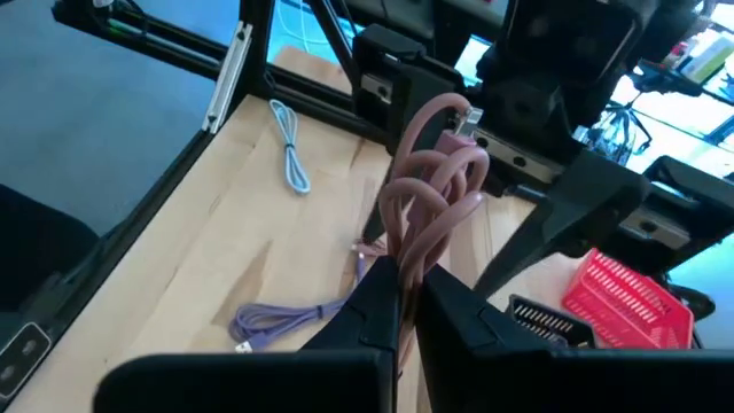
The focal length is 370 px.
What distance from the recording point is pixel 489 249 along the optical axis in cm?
54.2

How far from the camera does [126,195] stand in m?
1.338

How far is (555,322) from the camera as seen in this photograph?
0.442 m

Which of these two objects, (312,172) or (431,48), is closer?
(312,172)

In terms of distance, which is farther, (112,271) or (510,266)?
(112,271)

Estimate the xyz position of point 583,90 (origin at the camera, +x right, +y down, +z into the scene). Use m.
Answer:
(0.095, -0.053, 0.167)

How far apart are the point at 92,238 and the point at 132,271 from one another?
0.170ft

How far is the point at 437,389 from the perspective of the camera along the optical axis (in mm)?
75

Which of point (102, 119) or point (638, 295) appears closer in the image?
point (638, 295)

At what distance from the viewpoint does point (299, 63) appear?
68.0 cm

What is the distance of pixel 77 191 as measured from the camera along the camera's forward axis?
1.291m

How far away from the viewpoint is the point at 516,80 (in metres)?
0.172

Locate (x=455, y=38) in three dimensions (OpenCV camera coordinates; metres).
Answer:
(0.188, -0.387, 0.849)

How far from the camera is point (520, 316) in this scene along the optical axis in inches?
17.21

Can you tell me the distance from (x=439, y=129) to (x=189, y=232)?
0.334 metres

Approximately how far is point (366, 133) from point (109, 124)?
1.431 metres

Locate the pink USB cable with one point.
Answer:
(427,188)

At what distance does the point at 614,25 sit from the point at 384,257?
0.126 meters
